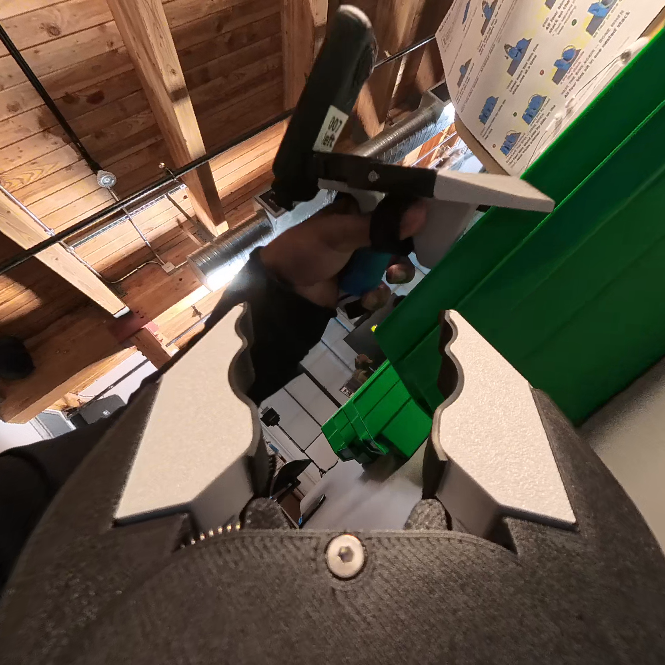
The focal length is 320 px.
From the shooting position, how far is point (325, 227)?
0.23m

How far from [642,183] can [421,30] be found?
5112 millimetres

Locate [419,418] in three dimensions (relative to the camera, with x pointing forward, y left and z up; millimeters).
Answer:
(412, -115, -112)

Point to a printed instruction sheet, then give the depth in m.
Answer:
[545, 46], 0.470 m

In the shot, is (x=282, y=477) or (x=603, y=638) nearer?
(x=603, y=638)

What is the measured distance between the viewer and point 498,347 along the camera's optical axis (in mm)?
190

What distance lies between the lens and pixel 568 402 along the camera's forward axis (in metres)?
0.19

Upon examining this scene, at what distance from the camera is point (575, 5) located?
1.381 feet

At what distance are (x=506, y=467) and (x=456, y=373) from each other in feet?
0.10

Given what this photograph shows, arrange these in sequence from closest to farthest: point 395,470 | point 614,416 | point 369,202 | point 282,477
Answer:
point 614,416
point 369,202
point 395,470
point 282,477

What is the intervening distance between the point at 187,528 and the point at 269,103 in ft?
12.53

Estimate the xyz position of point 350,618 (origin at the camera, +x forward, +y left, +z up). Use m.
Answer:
(0.044, -0.003, -0.039)

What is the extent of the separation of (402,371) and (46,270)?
11.665 feet

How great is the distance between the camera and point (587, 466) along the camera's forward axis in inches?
2.63

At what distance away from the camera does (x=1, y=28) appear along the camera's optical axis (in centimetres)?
162.6

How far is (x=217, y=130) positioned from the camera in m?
2.93

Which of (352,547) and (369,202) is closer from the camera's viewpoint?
(352,547)

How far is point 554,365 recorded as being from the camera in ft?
0.61
